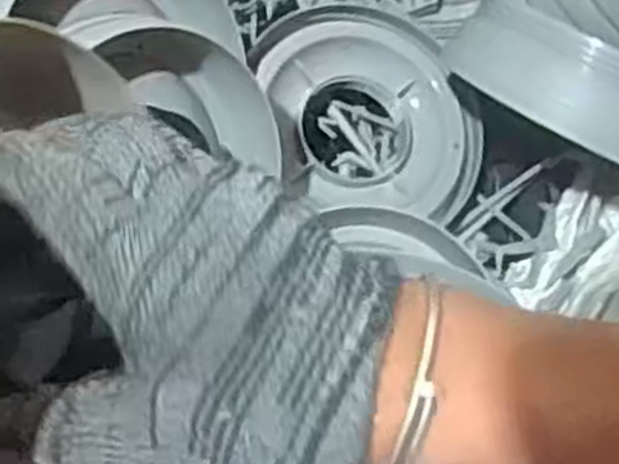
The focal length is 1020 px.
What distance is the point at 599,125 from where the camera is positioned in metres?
0.550

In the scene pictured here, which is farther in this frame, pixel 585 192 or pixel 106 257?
pixel 585 192

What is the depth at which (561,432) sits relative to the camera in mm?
277

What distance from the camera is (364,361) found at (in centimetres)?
26.5

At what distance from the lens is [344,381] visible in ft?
0.868

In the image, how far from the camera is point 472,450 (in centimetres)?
27.6

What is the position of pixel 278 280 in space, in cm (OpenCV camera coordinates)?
(-0.8, 1.2, 26.2)

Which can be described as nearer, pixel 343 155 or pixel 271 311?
pixel 271 311

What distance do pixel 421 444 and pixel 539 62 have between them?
0.345m

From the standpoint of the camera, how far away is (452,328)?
282 millimetres

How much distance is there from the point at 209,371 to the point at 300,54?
0.424m

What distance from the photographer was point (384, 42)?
0.652 meters

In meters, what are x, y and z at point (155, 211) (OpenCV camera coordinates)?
(-0.040, -0.005, 0.259)

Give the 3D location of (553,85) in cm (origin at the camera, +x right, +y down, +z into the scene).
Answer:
(13.1, -8.0, 56.3)

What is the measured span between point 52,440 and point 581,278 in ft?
1.375

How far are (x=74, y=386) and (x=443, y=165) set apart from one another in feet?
1.344

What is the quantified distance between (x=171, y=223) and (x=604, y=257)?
0.422m

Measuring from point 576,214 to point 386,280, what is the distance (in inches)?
15.58

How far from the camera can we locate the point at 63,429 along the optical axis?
27.3 centimetres

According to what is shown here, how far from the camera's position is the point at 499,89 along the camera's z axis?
586mm

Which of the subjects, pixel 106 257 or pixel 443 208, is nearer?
pixel 106 257
